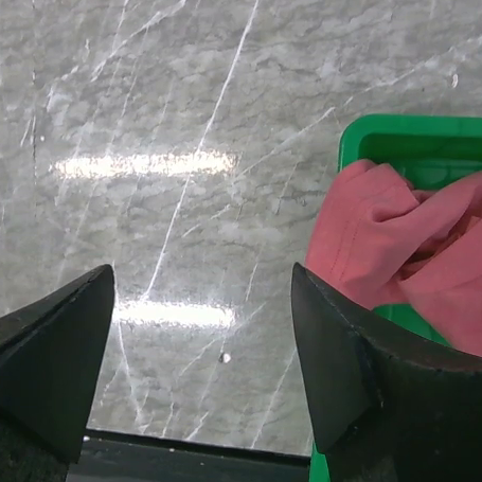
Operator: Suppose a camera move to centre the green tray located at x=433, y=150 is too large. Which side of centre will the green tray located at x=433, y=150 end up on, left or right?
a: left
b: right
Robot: a: left
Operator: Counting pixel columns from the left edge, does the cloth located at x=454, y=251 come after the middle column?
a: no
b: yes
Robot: b: yes
